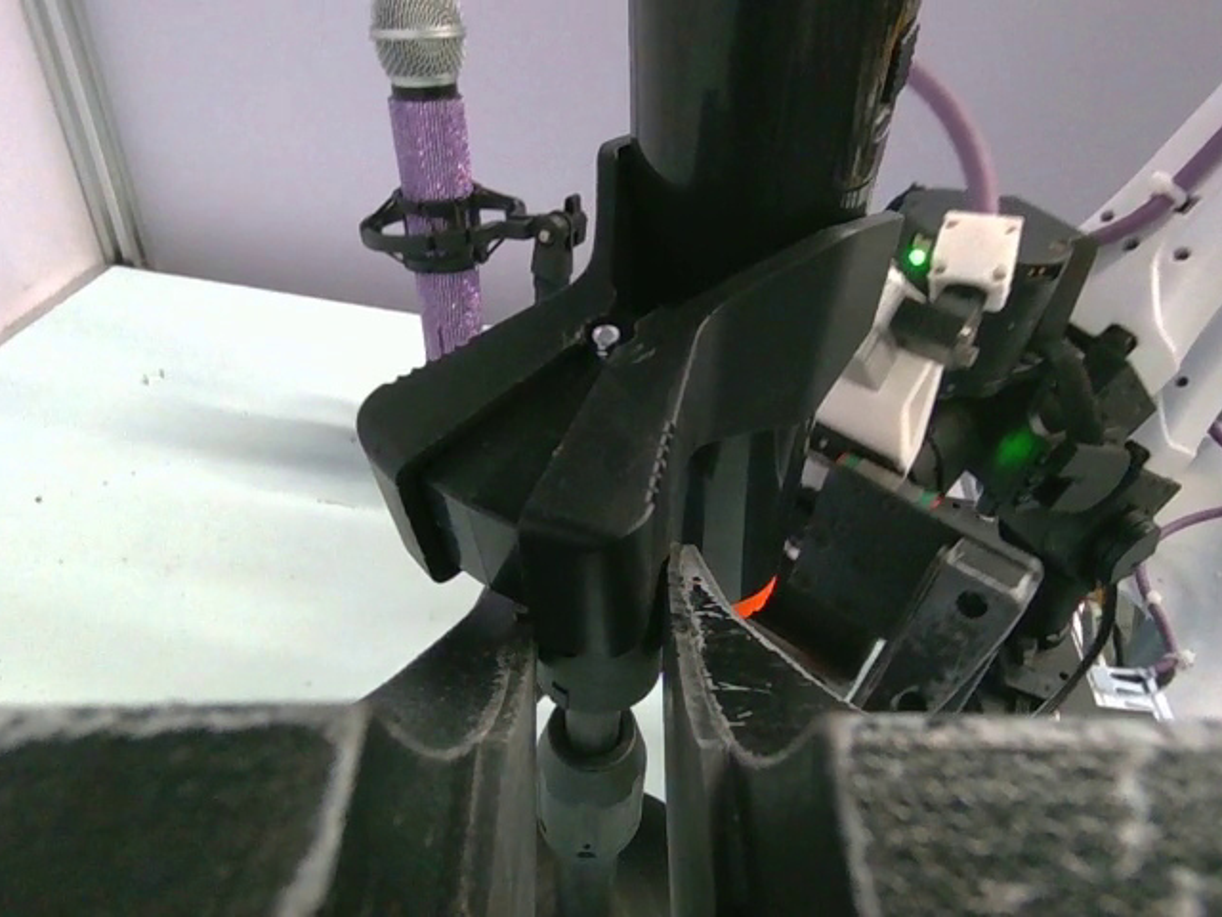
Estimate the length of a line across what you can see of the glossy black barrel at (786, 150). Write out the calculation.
Actual size: about 3.4 cm
Opposite edges: (638, 150), (881, 150)
Apparent size = 881 - 638 = 243 px
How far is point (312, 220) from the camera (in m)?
0.760
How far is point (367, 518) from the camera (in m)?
0.529
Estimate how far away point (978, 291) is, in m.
0.197
